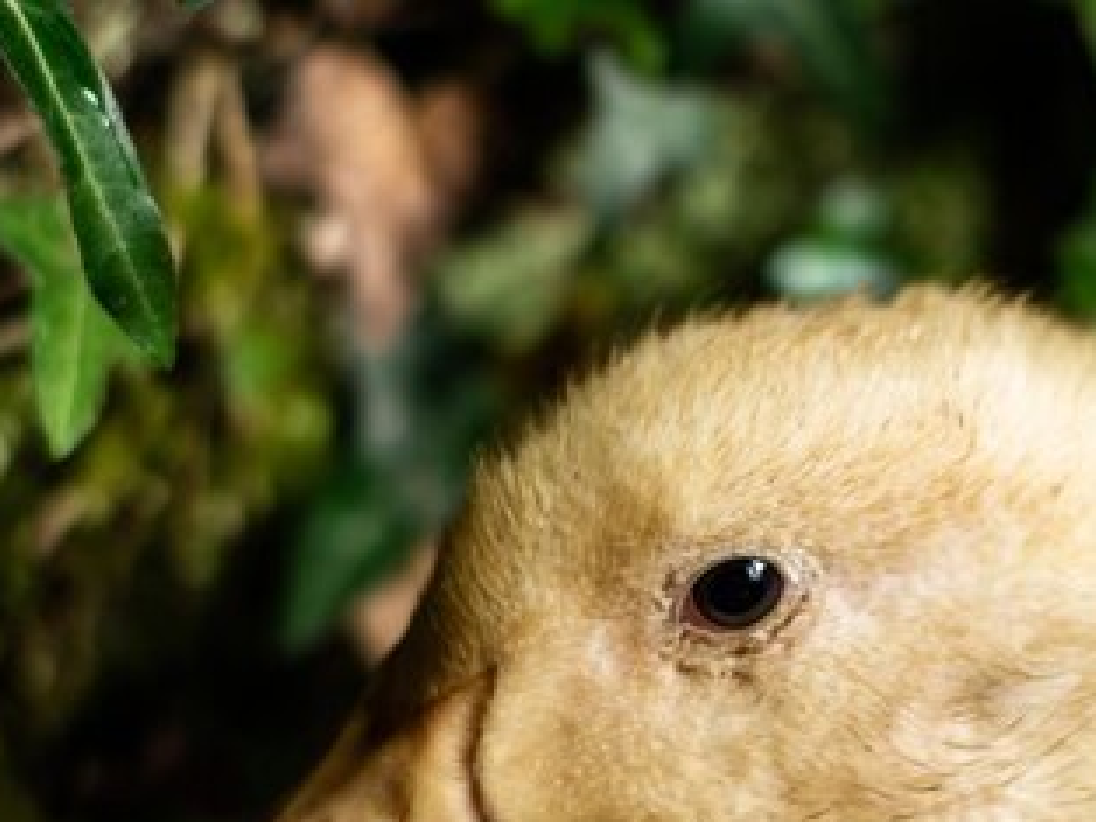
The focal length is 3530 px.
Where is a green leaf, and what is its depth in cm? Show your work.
Position in the image: (57, 320)
Opposite edges: (26, 197), (85, 435)
Size in the image = √((85 − 26)² + (435 − 197)²) = 245 px
Physical size ≈ 2.0 cm
Depth = focal length × physical size / size in the image = 3530 × 2.0 / 245 = 28.8 cm
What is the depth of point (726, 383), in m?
0.271
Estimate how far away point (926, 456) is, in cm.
27.2
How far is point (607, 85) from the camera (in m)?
0.334
